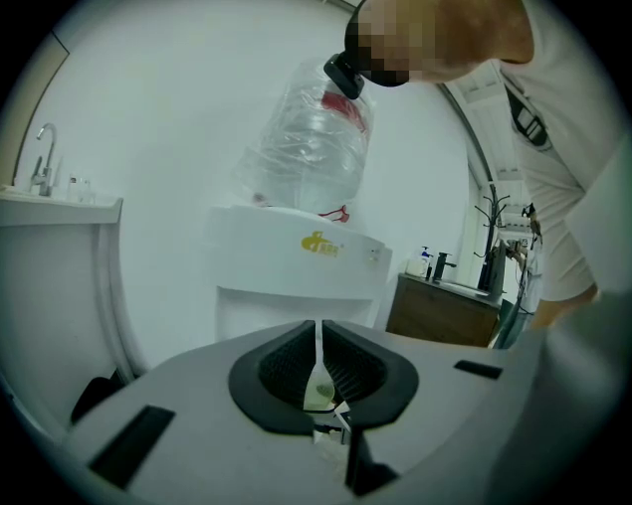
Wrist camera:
What's the straight distance from point [352, 156] over to the dispenser at [296, 266], in cm? Leave out the unit.
=> 21.8
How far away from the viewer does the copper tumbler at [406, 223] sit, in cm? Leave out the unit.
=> Not in view.
